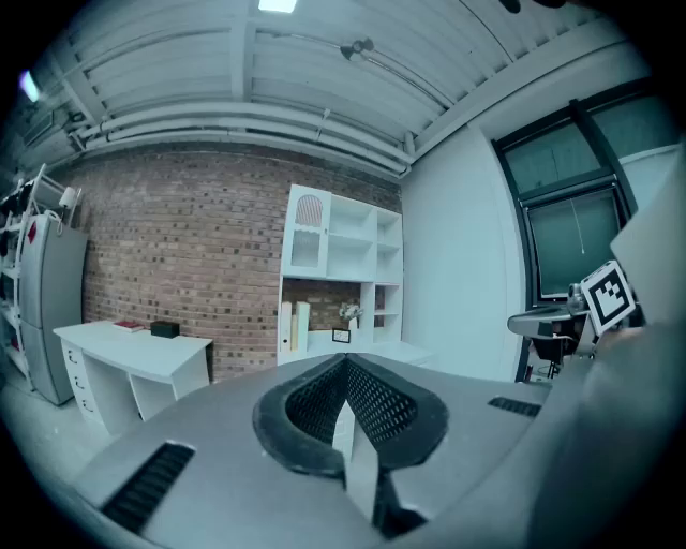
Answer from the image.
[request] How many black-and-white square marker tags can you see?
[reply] Just one.
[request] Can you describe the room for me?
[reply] It's an indoor space with a brick wall at the back and a pale ceiling with exposed pipes. A white desk and a tall white shelving unit stand along the brick wall, with a fridge to the left and a dark-framed window to the right. A gripper's dark jaws fill the lower middle of the view.
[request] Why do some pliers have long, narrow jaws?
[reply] Long, narrow jaws let them reach into tight spaces and hold or bend small parts.
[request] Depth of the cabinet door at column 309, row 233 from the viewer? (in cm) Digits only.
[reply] 107.1
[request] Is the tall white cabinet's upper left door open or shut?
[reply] It looks shut.
